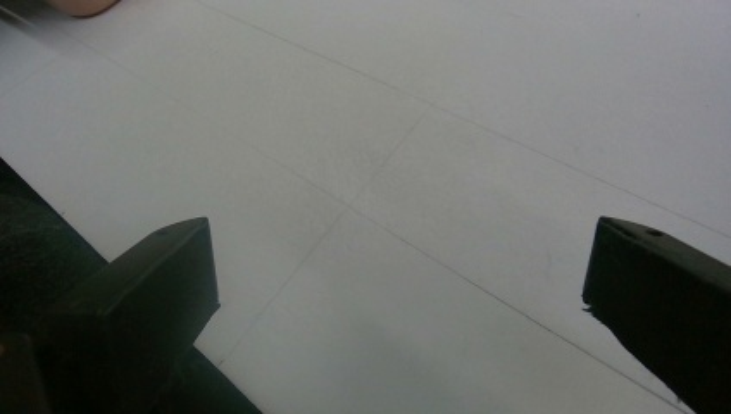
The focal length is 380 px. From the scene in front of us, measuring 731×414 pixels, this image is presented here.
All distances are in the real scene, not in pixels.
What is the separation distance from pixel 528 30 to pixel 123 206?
1.016 ft

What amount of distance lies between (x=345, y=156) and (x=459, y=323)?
12.2 centimetres

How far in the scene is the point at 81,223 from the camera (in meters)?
0.239

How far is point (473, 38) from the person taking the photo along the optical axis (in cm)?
27.9

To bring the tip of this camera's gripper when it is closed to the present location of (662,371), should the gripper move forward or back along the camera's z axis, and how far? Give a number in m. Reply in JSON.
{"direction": "back", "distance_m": 0.043}

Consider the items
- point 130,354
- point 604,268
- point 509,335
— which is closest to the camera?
point 130,354

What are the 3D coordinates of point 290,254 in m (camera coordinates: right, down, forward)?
(-0.042, 0.027, 0.213)

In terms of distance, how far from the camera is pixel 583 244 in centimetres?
19.8

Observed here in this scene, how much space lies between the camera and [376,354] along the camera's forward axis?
0.183m

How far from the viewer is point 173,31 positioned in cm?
32.3

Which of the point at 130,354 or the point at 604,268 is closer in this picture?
the point at 130,354

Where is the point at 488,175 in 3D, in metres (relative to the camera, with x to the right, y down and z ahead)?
(0.074, -0.019, 0.224)

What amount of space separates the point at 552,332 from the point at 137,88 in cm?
33.0

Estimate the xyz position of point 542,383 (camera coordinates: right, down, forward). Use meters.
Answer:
(0.080, 0.080, 0.169)

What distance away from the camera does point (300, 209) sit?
226 mm

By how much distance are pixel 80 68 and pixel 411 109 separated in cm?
28.1

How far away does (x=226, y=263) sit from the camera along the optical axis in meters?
0.215

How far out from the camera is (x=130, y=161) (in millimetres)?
258

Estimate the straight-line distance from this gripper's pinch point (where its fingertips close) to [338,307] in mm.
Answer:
98

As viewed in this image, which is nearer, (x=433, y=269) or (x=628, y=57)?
(x=433, y=269)

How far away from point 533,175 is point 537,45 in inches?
4.40

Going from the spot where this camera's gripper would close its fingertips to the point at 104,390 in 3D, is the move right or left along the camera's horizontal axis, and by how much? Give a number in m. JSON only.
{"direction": "left", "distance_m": 0.048}

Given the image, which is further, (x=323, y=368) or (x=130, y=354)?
(x=323, y=368)

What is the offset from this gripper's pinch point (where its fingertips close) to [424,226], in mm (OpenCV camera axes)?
(25, 5, 100)

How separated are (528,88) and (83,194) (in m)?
0.307

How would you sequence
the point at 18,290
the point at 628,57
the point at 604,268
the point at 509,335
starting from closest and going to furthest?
the point at 604,268
the point at 509,335
the point at 18,290
the point at 628,57

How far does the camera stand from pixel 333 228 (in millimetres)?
218
